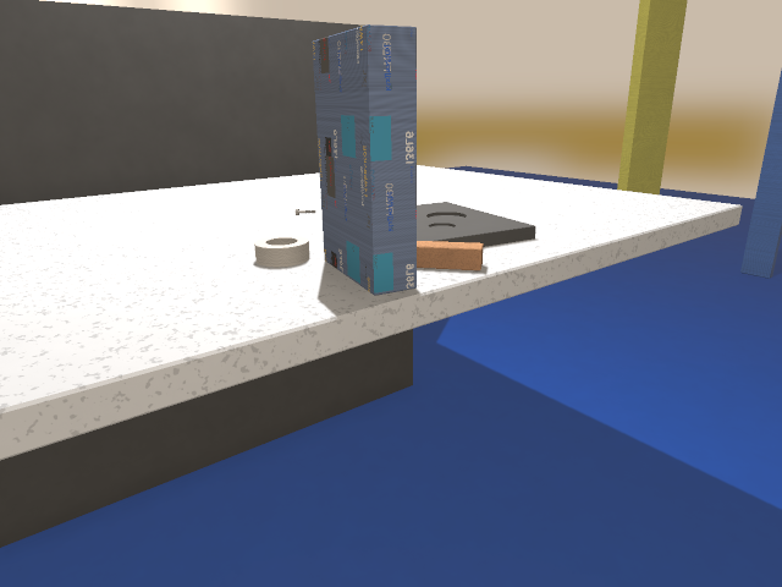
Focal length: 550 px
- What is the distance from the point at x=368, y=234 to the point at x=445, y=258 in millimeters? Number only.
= 104
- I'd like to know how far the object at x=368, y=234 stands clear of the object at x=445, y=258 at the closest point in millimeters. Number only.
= 17
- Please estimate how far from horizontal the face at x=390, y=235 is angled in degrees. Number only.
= 90
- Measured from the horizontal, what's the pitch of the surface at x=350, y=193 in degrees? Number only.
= 90
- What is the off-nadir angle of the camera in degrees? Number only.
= 71
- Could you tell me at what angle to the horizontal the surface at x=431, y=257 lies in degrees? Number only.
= 90
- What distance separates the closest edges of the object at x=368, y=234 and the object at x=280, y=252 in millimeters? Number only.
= 17
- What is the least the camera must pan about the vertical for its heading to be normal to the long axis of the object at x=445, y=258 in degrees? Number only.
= 13
